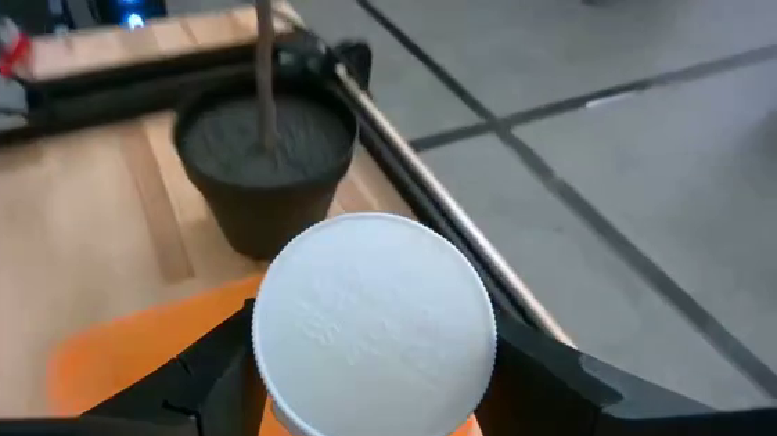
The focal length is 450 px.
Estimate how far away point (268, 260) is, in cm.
34.6
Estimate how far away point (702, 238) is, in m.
1.465
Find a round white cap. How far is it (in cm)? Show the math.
Position in the image: (373, 332)
Edges: (252, 334), (496, 334)
Size in the image = 496 - 252 = 244 px
True size ≈ 4.6 cm
Distance from the camera = focal length · true size / size in the image = 450 · 4.6 / 244 = 8.5 cm
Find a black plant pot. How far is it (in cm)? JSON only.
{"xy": [268, 157], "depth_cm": 27.9}
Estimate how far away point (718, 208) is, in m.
1.555
